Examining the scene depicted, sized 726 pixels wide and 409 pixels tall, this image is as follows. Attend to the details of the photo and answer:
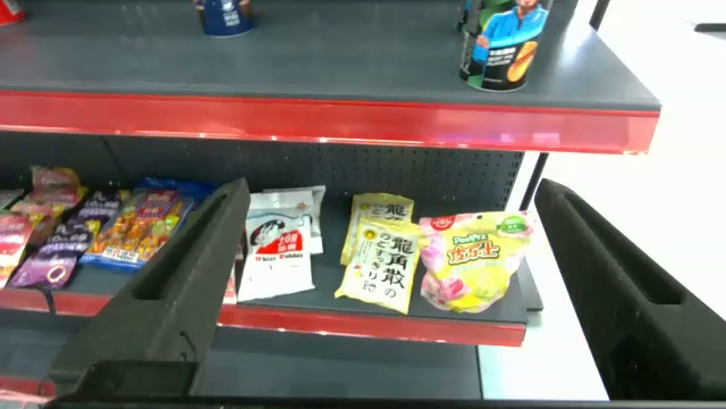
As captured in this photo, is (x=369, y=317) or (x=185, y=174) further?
(x=185, y=174)

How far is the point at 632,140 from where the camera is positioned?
33.2 cm

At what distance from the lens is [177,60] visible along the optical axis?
1.347 ft

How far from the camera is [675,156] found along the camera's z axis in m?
1.783

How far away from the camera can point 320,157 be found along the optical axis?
785 millimetres

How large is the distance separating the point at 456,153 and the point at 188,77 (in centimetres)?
52.1

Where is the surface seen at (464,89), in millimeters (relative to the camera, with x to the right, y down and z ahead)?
(94, -107, 346)

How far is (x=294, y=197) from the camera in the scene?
766 millimetres

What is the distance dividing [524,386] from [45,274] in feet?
4.138

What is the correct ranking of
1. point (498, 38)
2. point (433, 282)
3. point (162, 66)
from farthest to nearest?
point (433, 282) > point (162, 66) > point (498, 38)

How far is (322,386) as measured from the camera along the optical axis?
94.7cm

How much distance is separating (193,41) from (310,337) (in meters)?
0.803

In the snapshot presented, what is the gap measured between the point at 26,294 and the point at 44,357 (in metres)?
0.458

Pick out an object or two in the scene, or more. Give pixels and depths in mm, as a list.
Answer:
- yellow packet [383, 252]: 708 mm
- white packet [278, 245]: 703 mm
- pink packet [471, 261]: 582 mm

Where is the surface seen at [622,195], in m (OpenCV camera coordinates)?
(1.141, -0.041, 1.645)

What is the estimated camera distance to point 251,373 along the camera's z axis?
3.182 feet

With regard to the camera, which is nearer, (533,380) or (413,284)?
(413,284)

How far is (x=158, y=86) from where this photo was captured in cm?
36.0
